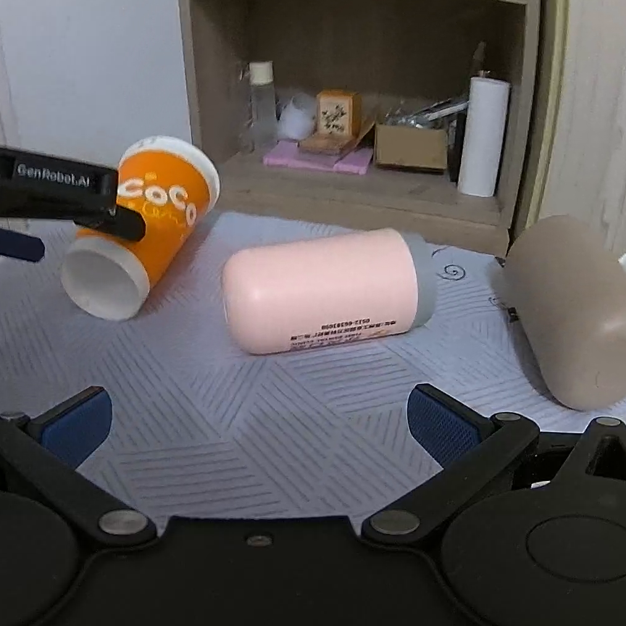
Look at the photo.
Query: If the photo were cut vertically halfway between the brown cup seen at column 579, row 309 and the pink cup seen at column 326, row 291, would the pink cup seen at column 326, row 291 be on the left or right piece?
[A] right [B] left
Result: B
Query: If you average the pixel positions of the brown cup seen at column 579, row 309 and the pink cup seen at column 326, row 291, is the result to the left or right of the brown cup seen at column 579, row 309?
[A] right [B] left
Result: B
